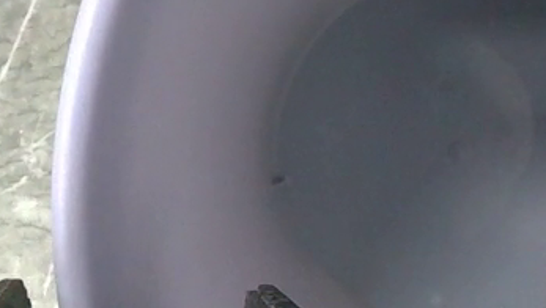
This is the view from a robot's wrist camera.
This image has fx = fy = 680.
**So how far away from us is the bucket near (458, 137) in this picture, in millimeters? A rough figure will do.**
around 385 mm

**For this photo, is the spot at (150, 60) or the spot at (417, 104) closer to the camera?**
the spot at (150, 60)

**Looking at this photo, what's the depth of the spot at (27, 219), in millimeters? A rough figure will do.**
around 407 mm

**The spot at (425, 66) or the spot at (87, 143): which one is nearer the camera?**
the spot at (87, 143)

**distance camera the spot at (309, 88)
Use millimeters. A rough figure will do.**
around 381 mm

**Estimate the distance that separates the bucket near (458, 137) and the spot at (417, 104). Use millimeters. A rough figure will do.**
around 28 mm

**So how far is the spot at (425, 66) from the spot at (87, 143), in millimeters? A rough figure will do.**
around 285 mm

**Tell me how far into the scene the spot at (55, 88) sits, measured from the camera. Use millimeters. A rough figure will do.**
around 401 mm

